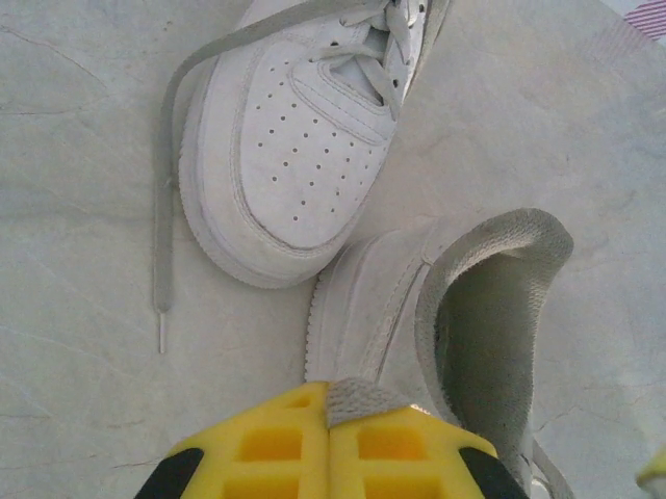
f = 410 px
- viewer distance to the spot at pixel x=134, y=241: 18.6 cm.
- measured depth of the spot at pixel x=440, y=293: 15.2 cm.
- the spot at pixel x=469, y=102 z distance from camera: 32.8 cm.
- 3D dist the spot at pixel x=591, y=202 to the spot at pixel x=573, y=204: 3.3 cm.
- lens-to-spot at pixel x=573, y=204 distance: 37.6 cm.
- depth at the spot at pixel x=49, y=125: 17.8 cm.
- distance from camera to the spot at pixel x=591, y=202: 39.3 cm.
